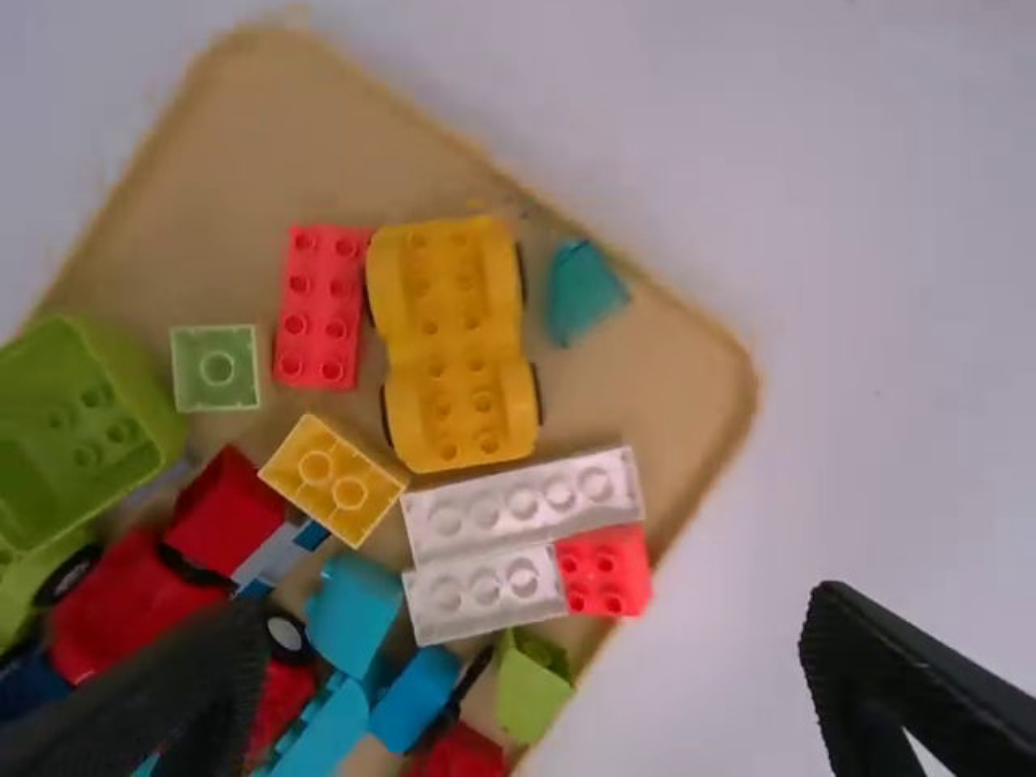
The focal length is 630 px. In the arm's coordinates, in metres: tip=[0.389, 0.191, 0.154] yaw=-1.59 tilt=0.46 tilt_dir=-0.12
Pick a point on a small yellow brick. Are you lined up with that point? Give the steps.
Small yellow brick: pixel (335, 479)
Spot straight below the gripper: (513, 480)
Offset right in the picture ≈ -0.071 m
Offset up in the picture ≈ 0.002 m
Picture right, in the arm's axes = (cos(yaw), sin(yaw)) = (cos(-1.59), sin(-1.59)) = (-0.019, -1.000)
Picture up, in the arm's axes = (-sin(yaw), cos(yaw)) = (1.000, -0.019)
Move = offset right * picture right + offset up * picture up = -0.071 * (-0.019, -1.000) + 0.002 * (1.000, -0.019) = (0.003, 0.071) m
Goal = tip + move = (0.389, 0.191) + (0.003, 0.071) = (0.392, 0.262) m
Distance to move = sqrt(0.003^2 + 0.071^2) = 0.071 m
Lined up (within 0.02 m)? 0.071 >= 0.02, so no
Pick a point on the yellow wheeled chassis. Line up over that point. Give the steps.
Yellow wheeled chassis: pixel (454, 345)
Spot straight below the gripper: (513, 480)
Offset right in the picture ≈ -0.024 m
Offset up in the picture ≈ 0.055 m
Picture right, in the arm's axes = (cos(yaw), sin(yaw)) = (cos(-1.59), sin(-1.59)) = (-0.019, -1.000)
Picture up, in the arm's axes = (-sin(yaw), cos(yaw)) = (1.000, -0.019)
Move = offset right * picture right + offset up * picture up = -0.024 * (-0.019, -1.000) + 0.055 * (1.000, -0.019) = (0.055, 0.023) m
Goal = tip + move = (0.389, 0.191) + (0.055, 0.023) = (0.444, 0.214) m
Distance to move = sqrt(0.055^2 + 0.023^2) = 0.060 m
Lined up already (within 0.02 m)? 0.060 >= 0.02, so no
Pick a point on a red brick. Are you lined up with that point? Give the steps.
Red brick: pixel (321, 306)
Spot straight below the gripper: (513, 480)
Offset right in the picture ≈ -0.078 m
Offset up in the picture ≈ 0.072 m
Picture right, in the arm's axes = (cos(yaw), sin(yaw)) = (cos(-1.59), sin(-1.59)) = (-0.019, -1.000)
Picture up, in the arm's axes = (-sin(yaw), cos(yaw)) = (1.000, -0.019)
Move = offset right * picture right + offset up * picture up = -0.078 * (-0.019, -1.000) + 0.072 * (1.000, -0.019) = (0.073, 0.077) m
Goal = tip + move = (0.389, 0.191) + (0.073, 0.077) = (0.462, 0.268) m
Distance to move = sqrt(0.073^2 + 0.077^2) = 0.106 m
Lined up (within 0.02 m)? 0.106 >= 0.02, so no
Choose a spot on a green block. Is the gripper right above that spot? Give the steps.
Green block: pixel (83, 428)
Spot straight below the gripper: (513, 480)
Offset right in the picture ≈ -0.168 m
Offset up in the picture ≈ 0.023 m
Picture right, in the arm's axes = (cos(yaw), sin(yaw)) = (cos(-1.59), sin(-1.59)) = (-0.019, -1.000)
Picture up, in the arm's axes = (-sin(yaw), cos(yaw)) = (1.000, -0.019)
Move = offset right * picture right + offset up * picture up = -0.168 * (-0.019, -1.000) + 0.023 * (1.000, -0.019) = (0.026, 0.168) m
Goal = tip + move = (0.389, 0.191) + (0.026, 0.168) = (0.415, 0.359) m
Distance to move = sqrt(0.026^2 + 0.168^2) = 0.170 m
Lined up (within 0.02 m)? 0.170 >= 0.02, so no
